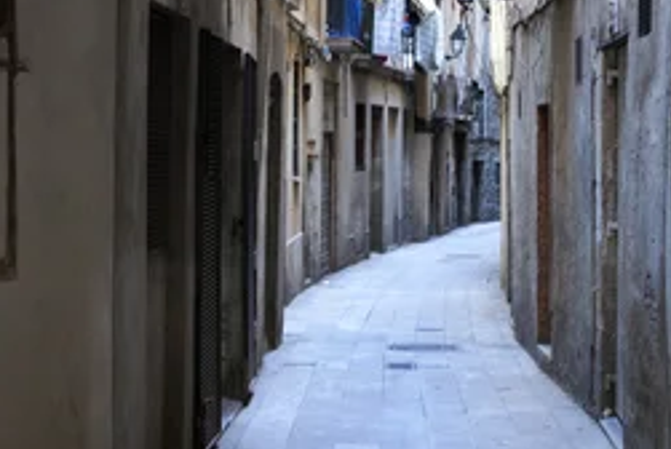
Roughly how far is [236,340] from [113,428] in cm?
408

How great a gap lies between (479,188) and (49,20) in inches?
1721

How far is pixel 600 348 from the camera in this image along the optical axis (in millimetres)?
10439

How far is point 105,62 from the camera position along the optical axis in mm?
6502

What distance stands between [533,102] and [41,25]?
995cm

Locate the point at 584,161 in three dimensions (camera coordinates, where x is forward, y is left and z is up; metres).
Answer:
(11.41, -1.87, 0.47)

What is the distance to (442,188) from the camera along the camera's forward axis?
40139mm

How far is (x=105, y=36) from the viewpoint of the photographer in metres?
6.50

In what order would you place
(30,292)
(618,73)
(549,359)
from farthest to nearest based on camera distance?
1. (549,359)
2. (618,73)
3. (30,292)

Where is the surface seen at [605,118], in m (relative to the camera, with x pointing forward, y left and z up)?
(10.42, -1.86, 0.73)

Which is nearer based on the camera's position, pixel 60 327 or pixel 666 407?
pixel 60 327

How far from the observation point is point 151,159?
26.4 feet

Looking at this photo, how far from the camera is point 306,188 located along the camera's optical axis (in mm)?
20726

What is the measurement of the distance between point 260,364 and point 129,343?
234 inches

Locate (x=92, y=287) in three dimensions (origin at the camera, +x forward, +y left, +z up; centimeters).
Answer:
(644, 104, -27)

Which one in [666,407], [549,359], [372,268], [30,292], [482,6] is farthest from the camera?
[482,6]

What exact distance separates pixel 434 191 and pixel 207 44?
98.8 ft

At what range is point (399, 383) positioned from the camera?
12.5 m

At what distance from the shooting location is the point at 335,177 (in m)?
24.3

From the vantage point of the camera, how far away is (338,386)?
1228 cm

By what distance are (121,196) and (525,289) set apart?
29.9 ft

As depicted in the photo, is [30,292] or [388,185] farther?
[388,185]

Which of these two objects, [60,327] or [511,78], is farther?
[511,78]
